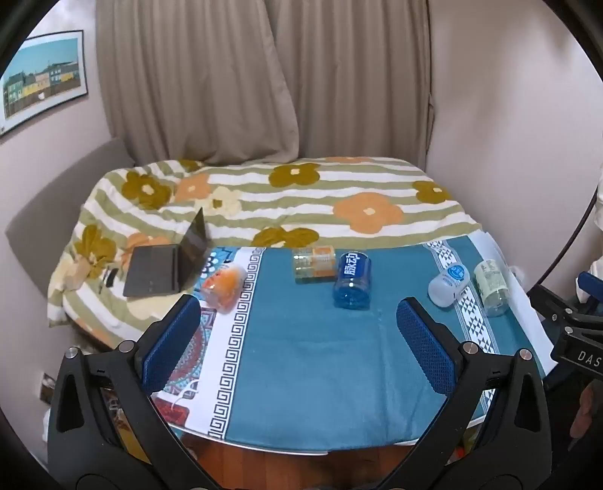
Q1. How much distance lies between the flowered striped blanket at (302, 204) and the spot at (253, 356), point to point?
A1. 73.5 cm.

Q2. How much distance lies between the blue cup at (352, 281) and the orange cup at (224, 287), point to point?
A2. 21.7 cm.

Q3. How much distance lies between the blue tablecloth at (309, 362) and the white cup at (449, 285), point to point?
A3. 26.7 cm.

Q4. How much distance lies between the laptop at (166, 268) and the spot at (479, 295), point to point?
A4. 93.6 cm.

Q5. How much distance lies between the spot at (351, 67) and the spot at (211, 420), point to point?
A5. 156.5 cm.

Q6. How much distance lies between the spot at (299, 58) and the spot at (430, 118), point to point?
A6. 88.8 cm.

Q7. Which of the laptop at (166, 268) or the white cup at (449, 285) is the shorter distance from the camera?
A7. The white cup.

